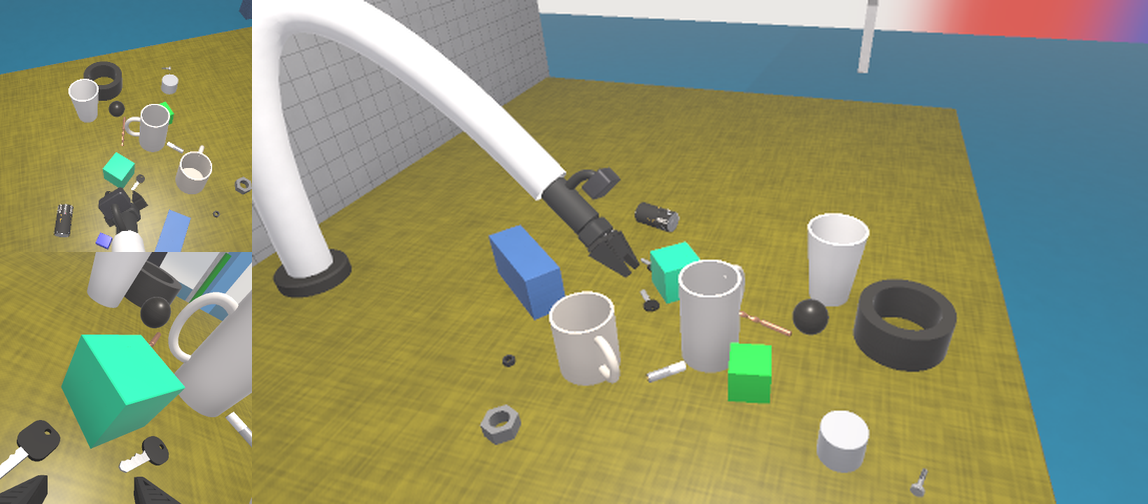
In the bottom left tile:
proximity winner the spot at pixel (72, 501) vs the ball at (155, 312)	the spot at pixel (72, 501)
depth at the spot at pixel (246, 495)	164 mm
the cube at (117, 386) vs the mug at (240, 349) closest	the cube
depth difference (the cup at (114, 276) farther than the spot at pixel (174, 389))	124 mm
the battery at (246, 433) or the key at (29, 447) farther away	the battery
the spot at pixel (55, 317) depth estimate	204 mm
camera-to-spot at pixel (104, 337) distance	123 mm
